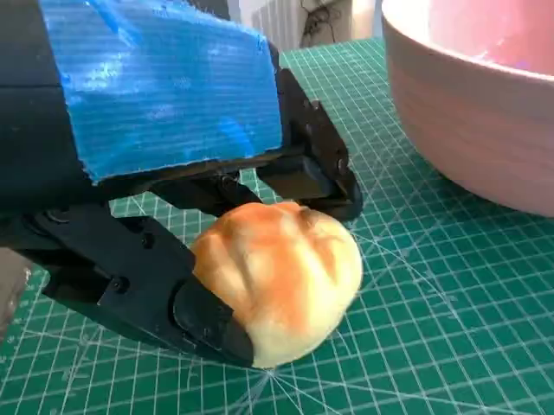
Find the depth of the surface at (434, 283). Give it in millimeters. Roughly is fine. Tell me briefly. The z-distance from the camera to the surface at (434, 283) is 164 millimetres.
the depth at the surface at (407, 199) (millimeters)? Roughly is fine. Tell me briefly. Looking through the camera, the surface at (407, 199) is about 205 millimetres away.
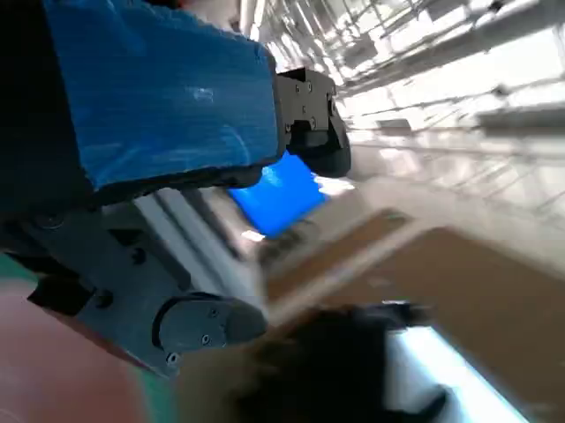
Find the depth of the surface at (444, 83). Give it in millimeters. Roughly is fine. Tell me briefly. The z-distance from the camera to the surface at (444, 83) is 3375 millimetres.
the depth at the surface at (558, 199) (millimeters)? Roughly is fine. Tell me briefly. Looking through the camera, the surface at (558, 199) is about 2979 millimetres away.
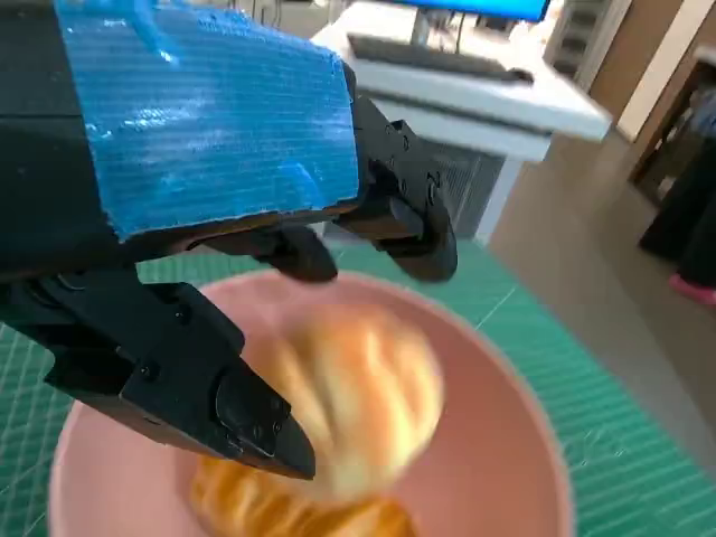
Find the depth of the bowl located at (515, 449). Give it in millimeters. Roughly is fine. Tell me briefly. The z-distance from the camera to the bowl located at (515, 449) is 201 millimetres.
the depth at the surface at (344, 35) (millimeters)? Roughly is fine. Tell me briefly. Looking through the camera, the surface at (344, 35) is about 1033 millimetres away.
